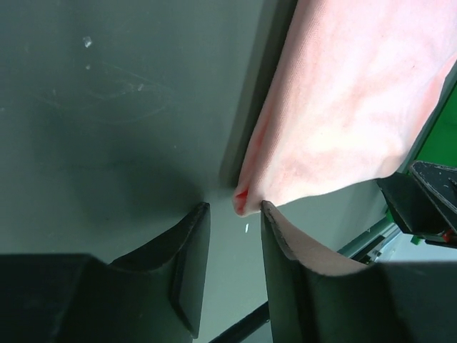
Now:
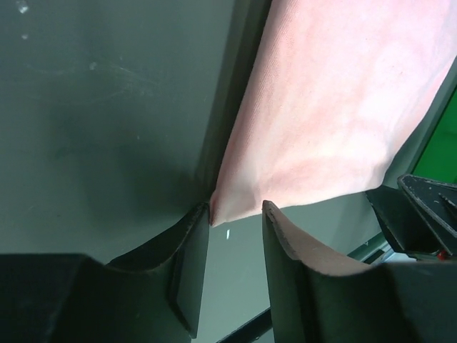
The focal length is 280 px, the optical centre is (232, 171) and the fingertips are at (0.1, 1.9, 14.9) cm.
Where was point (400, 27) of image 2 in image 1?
[414, 23]
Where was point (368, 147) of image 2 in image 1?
[378, 137]
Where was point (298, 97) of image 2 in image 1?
[320, 95]
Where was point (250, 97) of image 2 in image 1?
[278, 97]
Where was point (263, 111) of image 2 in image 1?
[290, 110]
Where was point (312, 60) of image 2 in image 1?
[333, 59]
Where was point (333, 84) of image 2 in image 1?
[350, 80]
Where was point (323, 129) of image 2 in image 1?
[340, 123]
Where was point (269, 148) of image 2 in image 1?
[294, 143]
